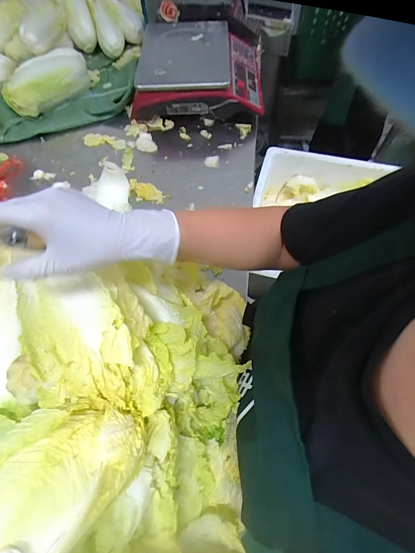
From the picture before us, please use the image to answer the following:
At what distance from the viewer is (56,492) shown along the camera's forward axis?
0.756 ft

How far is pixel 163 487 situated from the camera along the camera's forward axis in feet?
1.13

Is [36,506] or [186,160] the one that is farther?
[186,160]

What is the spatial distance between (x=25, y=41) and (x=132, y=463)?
3.386 ft

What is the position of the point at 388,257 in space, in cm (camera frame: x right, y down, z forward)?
(13.9, -1.5, 22.1)

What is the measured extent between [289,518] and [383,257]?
0.709 ft

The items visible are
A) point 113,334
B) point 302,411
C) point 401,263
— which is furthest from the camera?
point 113,334

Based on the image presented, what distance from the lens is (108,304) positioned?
0.33 m

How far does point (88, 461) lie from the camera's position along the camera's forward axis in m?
0.25

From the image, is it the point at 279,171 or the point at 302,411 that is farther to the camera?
the point at 279,171

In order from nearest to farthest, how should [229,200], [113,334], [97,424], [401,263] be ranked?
[401,263] → [97,424] → [113,334] → [229,200]

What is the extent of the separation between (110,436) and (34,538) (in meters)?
0.08

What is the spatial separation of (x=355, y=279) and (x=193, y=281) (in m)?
0.30

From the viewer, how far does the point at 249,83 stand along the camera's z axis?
0.76m

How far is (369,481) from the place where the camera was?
7.28 inches

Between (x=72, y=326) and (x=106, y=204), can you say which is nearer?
(x=72, y=326)

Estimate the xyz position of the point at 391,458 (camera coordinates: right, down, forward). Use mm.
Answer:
(113, 111, 176)

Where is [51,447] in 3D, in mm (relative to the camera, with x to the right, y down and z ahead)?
(-134, 147, 248)

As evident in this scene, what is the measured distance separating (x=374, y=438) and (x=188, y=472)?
272 mm

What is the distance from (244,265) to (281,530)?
0.839 ft

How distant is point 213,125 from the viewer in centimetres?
75.9

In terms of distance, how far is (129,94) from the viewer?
28.72 inches

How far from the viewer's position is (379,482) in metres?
0.18
